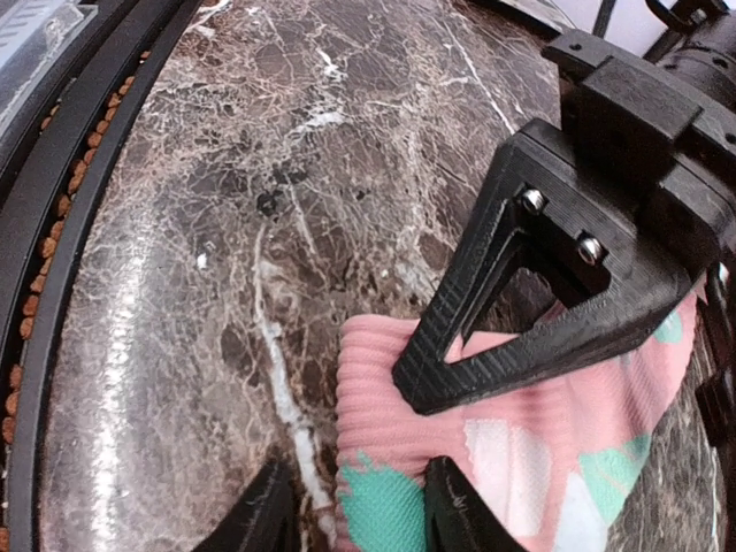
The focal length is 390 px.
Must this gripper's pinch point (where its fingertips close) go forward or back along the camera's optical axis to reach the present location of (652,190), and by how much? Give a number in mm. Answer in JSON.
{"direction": "back", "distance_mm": 20}

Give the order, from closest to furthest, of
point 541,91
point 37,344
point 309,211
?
1. point 37,344
2. point 309,211
3. point 541,91

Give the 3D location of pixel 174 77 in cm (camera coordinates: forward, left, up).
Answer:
(15.4, 8.5, 9.2)

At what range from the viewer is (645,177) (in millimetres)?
74

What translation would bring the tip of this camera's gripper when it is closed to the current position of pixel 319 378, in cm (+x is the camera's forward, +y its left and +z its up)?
(2.3, 1.2, 2.1)

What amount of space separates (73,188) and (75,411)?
3.18 inches

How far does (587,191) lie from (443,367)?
0.196 ft

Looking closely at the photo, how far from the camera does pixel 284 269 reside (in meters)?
0.130

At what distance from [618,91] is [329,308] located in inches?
4.11

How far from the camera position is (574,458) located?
11.6 centimetres

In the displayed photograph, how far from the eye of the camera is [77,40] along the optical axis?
14.4cm

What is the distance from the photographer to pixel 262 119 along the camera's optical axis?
15.8 centimetres

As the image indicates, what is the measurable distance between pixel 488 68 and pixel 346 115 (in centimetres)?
15.5

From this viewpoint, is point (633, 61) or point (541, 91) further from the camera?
point (541, 91)

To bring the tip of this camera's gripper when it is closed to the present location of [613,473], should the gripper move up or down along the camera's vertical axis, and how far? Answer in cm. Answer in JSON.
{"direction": "down", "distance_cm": 2.6}

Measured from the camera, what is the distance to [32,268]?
10.1 cm

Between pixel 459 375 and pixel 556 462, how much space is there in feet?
0.190

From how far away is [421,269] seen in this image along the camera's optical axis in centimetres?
14.8

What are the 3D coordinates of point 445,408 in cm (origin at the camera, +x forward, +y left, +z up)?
(10.2, -2.4, -3.6)

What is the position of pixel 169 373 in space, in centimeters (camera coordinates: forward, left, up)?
(10.2, 5.4, -2.8)

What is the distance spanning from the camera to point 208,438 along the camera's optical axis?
98 mm

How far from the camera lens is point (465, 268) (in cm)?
10.5

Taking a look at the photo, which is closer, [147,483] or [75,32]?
[147,483]

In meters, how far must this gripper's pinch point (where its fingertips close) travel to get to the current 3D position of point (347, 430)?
0.013

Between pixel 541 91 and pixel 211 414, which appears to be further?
pixel 541 91

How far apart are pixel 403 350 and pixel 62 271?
11.0cm

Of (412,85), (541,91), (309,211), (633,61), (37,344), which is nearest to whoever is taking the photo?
(633,61)
